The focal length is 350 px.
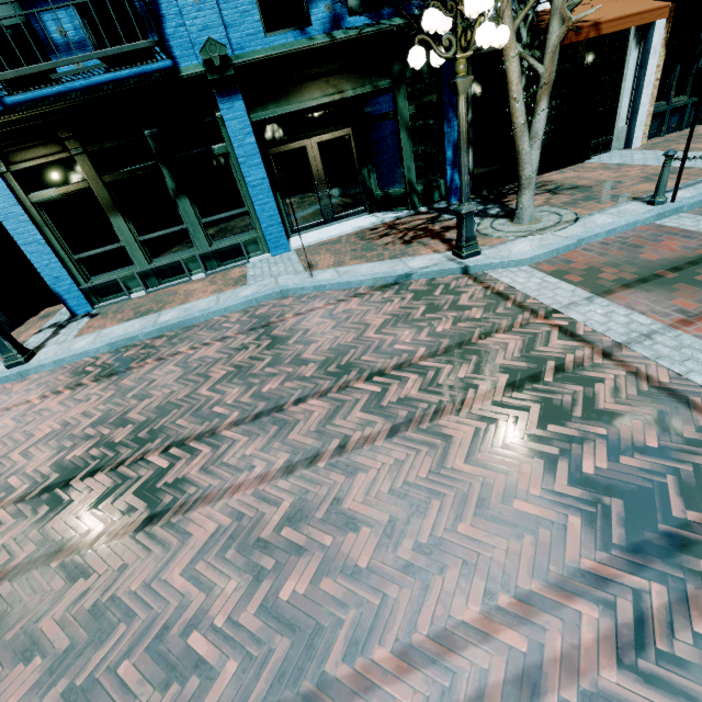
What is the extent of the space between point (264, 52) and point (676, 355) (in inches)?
335

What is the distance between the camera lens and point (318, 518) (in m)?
2.92

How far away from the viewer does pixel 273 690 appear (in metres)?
2.08

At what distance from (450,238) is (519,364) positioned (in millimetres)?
4277

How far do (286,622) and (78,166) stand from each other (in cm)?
926

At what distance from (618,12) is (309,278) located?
8.49 m

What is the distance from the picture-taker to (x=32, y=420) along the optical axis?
5215 mm

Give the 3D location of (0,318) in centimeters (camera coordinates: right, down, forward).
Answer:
(-846, -78, 848)

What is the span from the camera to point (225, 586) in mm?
2633

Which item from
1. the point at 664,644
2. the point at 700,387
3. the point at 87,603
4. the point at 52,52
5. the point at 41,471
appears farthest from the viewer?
the point at 52,52

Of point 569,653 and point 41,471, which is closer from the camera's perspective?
point 569,653

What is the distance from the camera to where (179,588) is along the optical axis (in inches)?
106

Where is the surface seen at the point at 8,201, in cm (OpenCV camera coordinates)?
(-697, -304, 713)

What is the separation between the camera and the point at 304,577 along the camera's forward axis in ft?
8.39

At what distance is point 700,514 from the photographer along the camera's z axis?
2.34 meters

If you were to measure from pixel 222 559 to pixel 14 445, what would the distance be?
406cm

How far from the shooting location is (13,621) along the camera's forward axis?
2.77 meters

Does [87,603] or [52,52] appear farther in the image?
[52,52]

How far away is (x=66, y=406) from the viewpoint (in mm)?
5340

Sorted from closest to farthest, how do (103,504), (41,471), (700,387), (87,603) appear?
(87,603)
(700,387)
(103,504)
(41,471)

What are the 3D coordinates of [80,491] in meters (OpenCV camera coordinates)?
(-2.91, 1.52, 3.78)

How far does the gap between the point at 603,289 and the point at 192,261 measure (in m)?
8.58

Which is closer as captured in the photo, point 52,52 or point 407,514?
point 407,514
